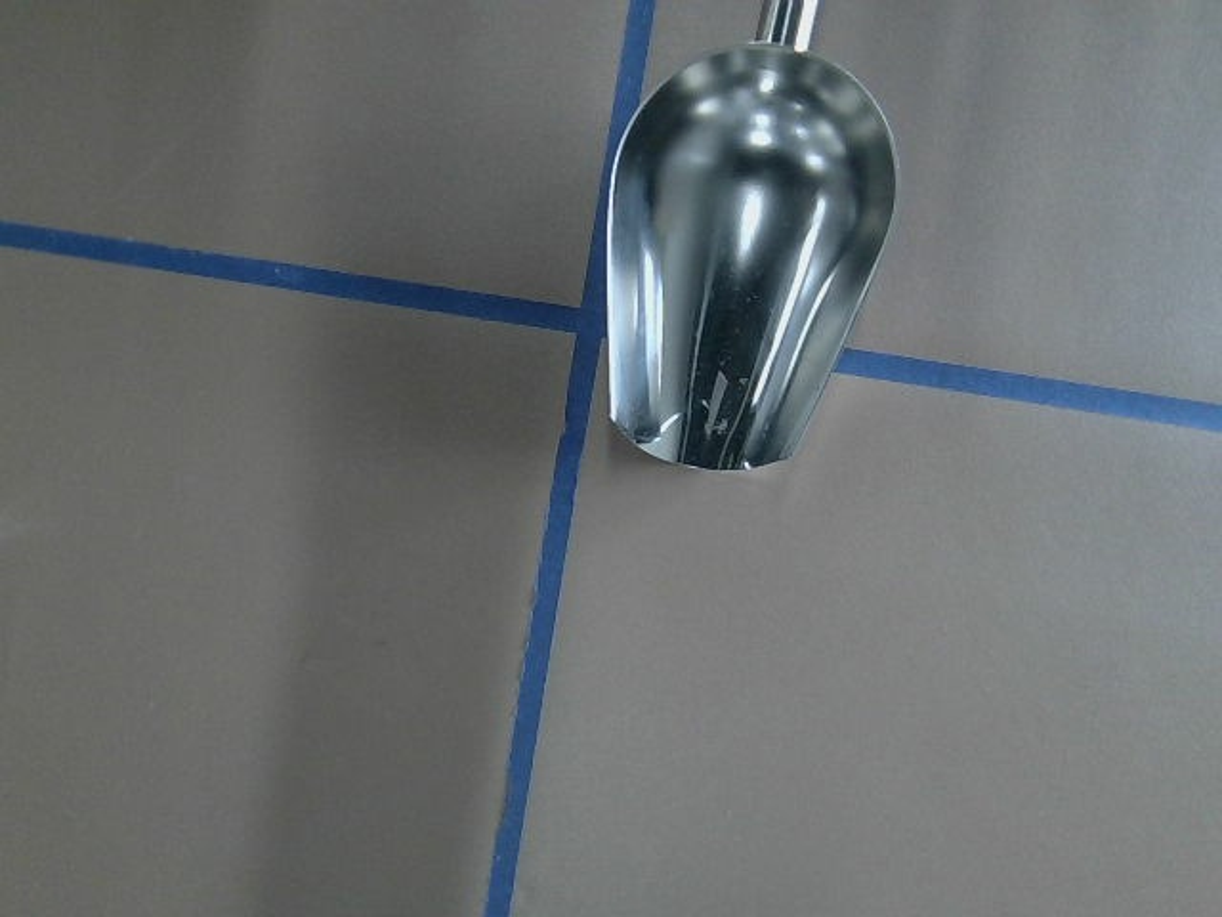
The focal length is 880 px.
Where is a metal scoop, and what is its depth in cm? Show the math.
Pixel: (753, 182)
Endpoints: (743, 467), (757, 41)
Size in the image = √((757 - 743)² + (467 - 41)²) = 426 px
Physical size ≈ 14.5 cm
Depth = focal length × physical size / size in the image = 880 × 14.5 / 426 = 30.0 cm
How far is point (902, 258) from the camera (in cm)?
33.9
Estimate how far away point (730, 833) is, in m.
0.348
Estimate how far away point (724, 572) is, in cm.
34.6
